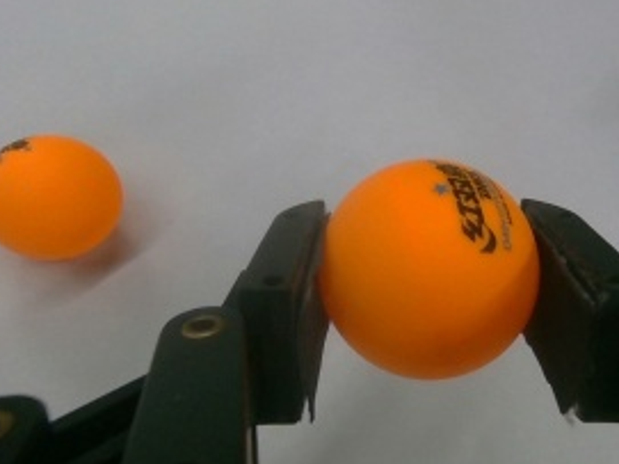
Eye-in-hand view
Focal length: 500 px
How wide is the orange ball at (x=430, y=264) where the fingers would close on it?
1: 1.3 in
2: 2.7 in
1
